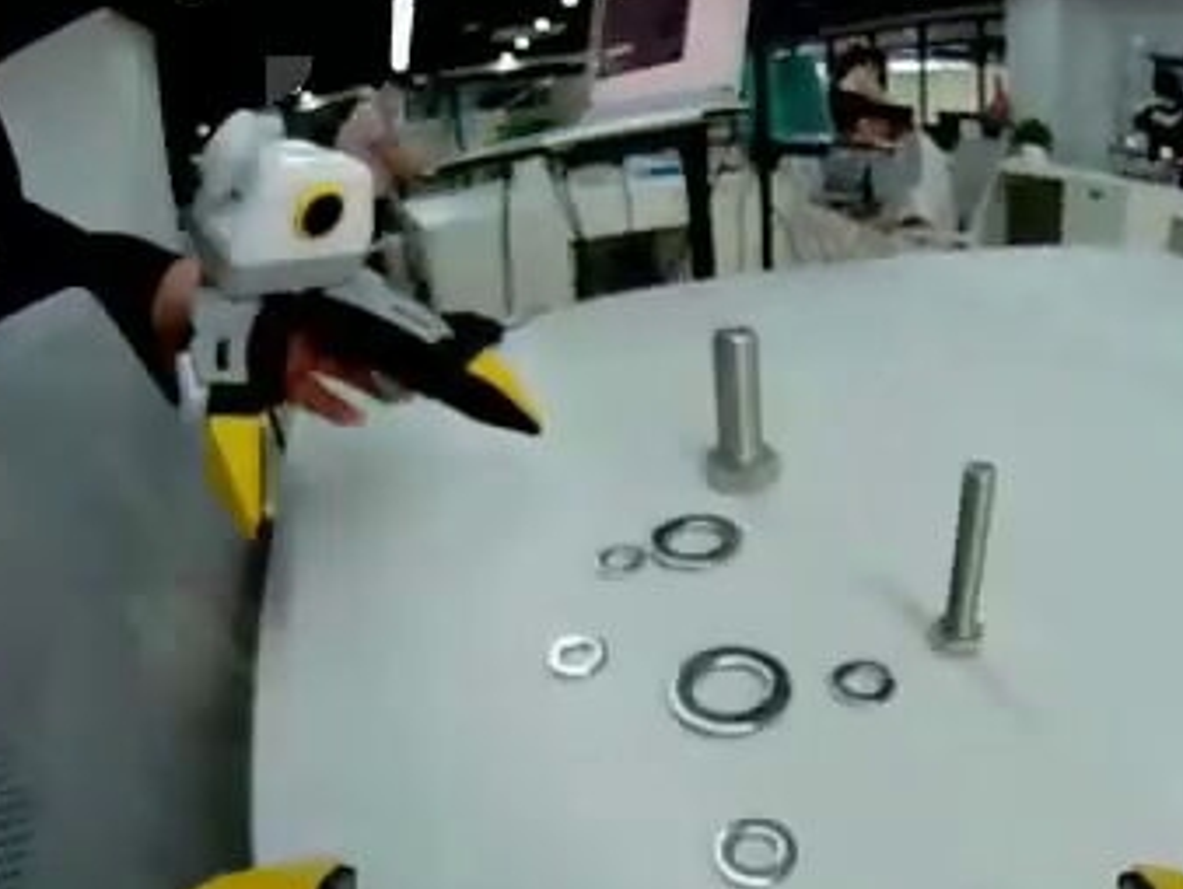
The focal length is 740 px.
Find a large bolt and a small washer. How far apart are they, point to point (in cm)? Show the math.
Large bolt: pixel (736, 467), depth ~ 31.5 cm
Small washer: pixel (691, 540), depth ~ 28.8 cm
Gap across the image ~ 3.7 cm
Depth gap = 31.5 - 28.8 = 2.7 cm
Distance = sqrt(gap across the image**2 + depth gap**2) = sqrt(3.7**2 + 2.7**2) = 4.6 cm
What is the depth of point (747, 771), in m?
0.191
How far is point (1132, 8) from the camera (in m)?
2.945
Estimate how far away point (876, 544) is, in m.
0.279
